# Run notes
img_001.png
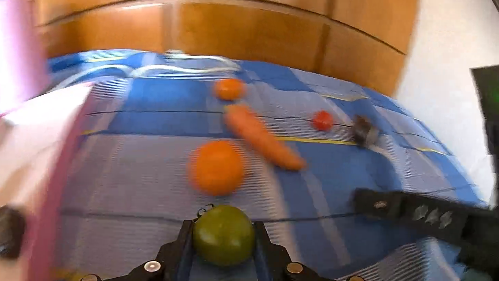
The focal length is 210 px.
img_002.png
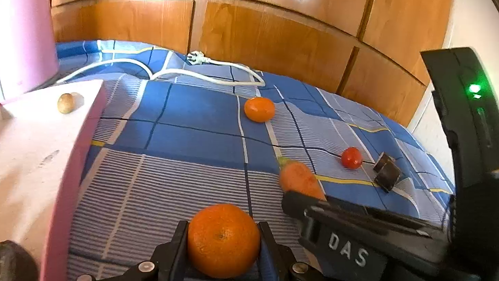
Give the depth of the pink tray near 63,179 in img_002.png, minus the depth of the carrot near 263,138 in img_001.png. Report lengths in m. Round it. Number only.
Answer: -0.09
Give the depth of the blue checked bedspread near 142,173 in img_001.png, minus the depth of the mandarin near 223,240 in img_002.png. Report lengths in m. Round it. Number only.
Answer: 0.07
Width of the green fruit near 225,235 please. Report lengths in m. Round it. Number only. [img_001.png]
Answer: 0.03
